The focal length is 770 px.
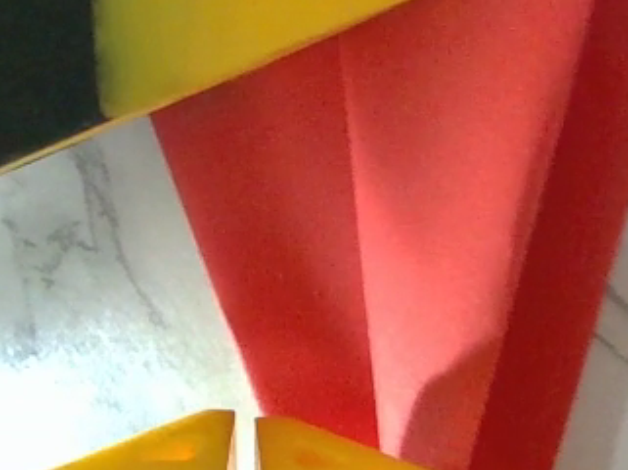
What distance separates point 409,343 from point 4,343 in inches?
4.18

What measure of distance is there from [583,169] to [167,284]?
0.238 ft

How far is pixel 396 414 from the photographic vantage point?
0.103m

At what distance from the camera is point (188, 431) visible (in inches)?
3.33

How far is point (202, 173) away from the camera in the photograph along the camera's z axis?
116 millimetres

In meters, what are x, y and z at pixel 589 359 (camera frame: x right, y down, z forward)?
(0.029, 0.013, 0.087)

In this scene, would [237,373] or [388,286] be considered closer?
[388,286]

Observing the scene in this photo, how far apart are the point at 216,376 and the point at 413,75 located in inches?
2.41

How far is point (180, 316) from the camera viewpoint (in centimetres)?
12.9

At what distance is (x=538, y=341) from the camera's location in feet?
0.293

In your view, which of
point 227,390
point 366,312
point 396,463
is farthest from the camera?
point 227,390

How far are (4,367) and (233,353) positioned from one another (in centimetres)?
7.4

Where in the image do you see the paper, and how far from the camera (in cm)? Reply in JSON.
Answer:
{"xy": [478, 169], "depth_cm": 8.9}

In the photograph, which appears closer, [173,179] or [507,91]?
[507,91]

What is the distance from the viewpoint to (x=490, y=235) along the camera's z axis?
89mm

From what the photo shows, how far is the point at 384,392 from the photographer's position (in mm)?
103

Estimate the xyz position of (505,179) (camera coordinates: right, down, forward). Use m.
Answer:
(0.021, -0.006, 0.087)

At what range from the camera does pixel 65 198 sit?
0.145 m
